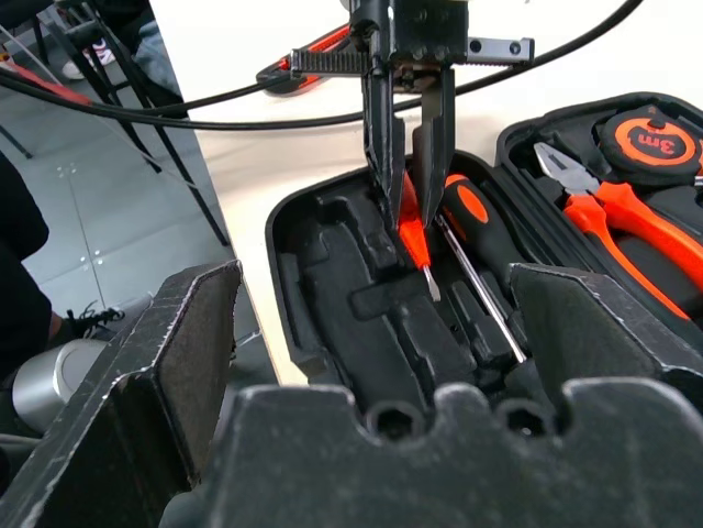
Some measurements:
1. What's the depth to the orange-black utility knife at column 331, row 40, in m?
0.366
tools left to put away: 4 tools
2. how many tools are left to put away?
4 tools
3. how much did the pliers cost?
can't tell from the photo
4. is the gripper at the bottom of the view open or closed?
it's open, with a wide gap between its two jaws.
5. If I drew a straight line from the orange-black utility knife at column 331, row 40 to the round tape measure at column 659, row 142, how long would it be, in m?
0.255
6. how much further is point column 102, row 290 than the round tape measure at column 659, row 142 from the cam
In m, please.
0.886
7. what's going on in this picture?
a black gripper is over an open toolkit case on a light table, while another gripper reaches in from above to a small orange screwdriver, with pliers and a tape measure in the other half of the case.
